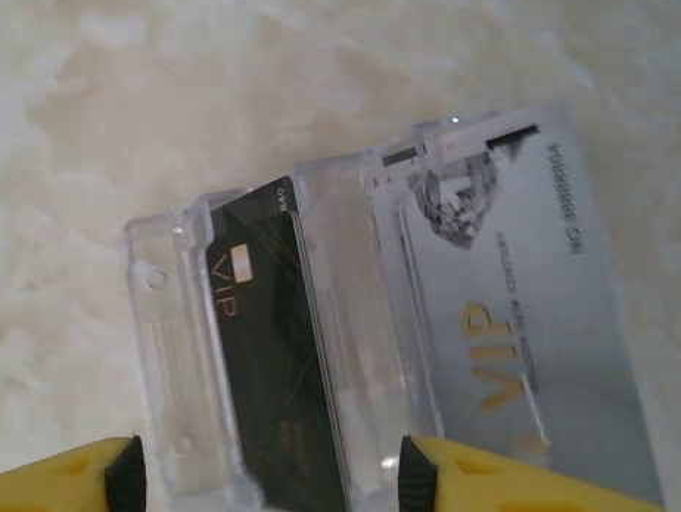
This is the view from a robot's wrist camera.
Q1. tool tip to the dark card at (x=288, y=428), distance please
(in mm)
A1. 66 millimetres

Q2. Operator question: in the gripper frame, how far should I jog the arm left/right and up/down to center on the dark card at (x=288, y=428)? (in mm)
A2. 5 millimetres right, then 41 millimetres down

